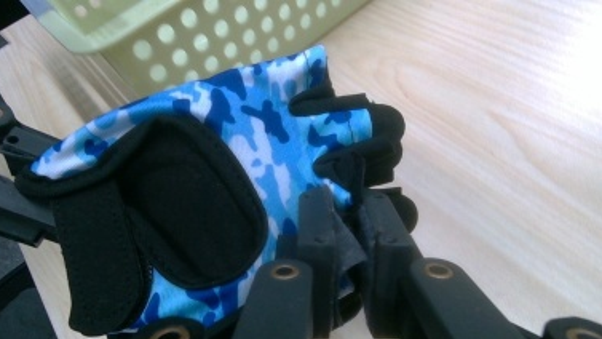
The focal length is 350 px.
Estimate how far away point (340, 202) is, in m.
0.091
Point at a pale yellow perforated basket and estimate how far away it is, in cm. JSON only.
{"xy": [168, 42], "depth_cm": 18.3}
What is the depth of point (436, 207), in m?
0.180
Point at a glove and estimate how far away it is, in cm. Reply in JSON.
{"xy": [173, 183], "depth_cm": 8.8}
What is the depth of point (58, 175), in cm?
10.4
